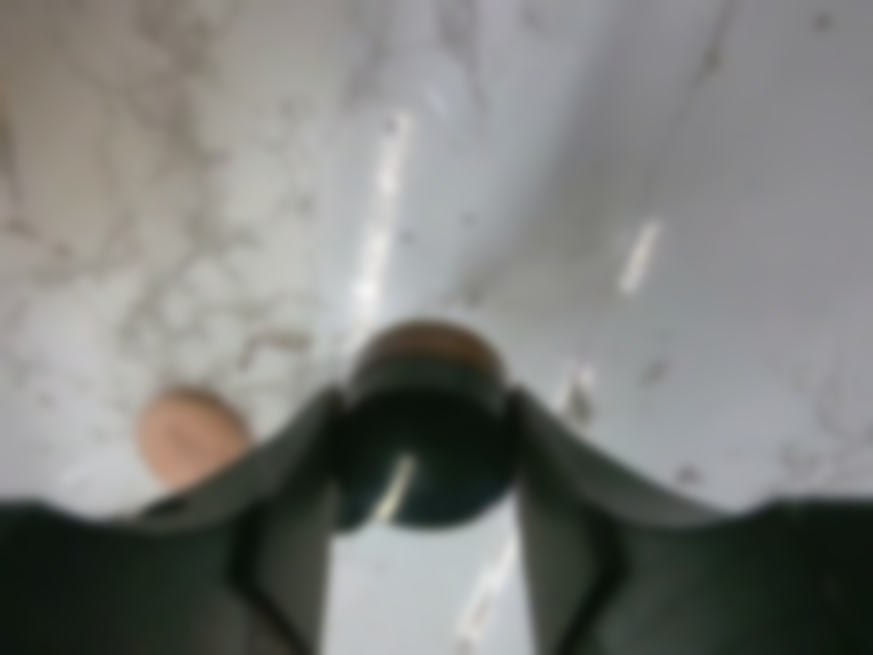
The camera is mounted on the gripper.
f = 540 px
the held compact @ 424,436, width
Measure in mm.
I'd say 41mm.

